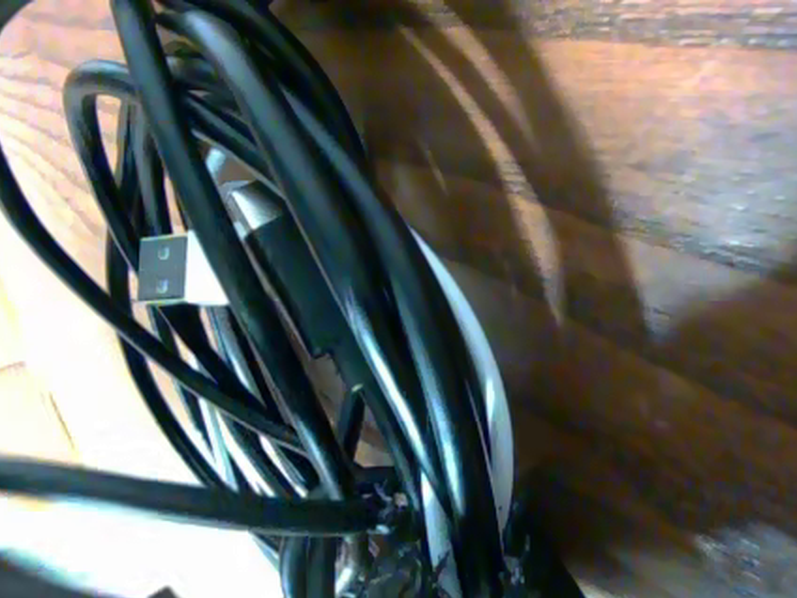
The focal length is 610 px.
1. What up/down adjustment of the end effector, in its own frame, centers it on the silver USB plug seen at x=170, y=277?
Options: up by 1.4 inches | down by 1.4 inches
up by 1.4 inches
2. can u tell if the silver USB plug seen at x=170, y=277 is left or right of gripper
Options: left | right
left
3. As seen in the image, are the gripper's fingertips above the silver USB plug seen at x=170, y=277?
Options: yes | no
no
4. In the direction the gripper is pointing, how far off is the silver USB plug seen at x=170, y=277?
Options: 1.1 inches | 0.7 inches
1.1 inches
